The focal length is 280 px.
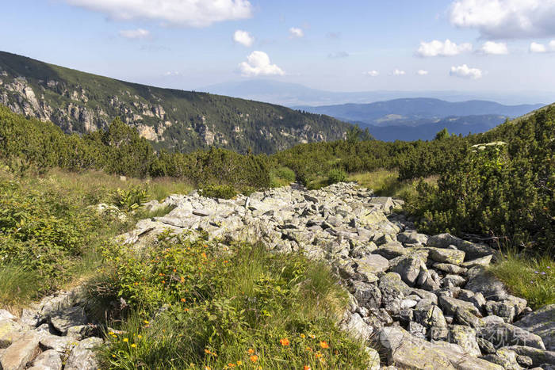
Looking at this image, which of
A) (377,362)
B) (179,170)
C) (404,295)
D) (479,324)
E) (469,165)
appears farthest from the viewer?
(179,170)

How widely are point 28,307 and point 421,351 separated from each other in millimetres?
4652

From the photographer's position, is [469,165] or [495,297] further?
[469,165]

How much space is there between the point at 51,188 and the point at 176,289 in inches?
187

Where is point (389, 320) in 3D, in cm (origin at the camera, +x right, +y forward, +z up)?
(143, 361, -173)

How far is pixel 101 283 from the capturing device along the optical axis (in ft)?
11.9

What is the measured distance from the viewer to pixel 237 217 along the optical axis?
6980 mm

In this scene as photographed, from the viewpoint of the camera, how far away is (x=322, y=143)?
107ft

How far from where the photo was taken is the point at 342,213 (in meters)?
8.26

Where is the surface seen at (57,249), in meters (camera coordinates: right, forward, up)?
(-3.12, 4.01, -0.92)

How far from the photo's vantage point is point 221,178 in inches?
629

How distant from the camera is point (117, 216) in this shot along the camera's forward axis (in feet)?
20.4

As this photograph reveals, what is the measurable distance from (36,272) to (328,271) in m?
4.01

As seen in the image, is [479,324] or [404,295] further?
[404,295]

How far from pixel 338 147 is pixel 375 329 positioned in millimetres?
26968

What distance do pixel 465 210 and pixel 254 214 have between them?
5207 millimetres

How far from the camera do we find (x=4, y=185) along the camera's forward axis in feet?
20.5

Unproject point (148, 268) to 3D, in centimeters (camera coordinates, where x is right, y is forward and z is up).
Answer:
(-147, 322, -96)

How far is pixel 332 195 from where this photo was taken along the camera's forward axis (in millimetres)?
13148

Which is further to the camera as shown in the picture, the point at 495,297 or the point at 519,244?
the point at 519,244

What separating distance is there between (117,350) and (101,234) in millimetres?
3502

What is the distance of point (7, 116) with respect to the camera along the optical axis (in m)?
13.6

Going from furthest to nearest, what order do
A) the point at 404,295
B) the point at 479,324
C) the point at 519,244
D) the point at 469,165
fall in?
the point at 469,165 > the point at 519,244 > the point at 404,295 > the point at 479,324
